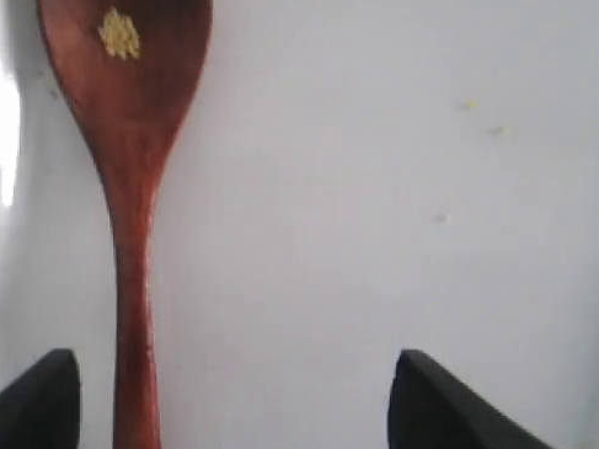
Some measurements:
Operator: What's the lateral misalignment of the wooden spoon at (124, 31) relative to the jaws?
Robot: About 1.1 inches to the left.
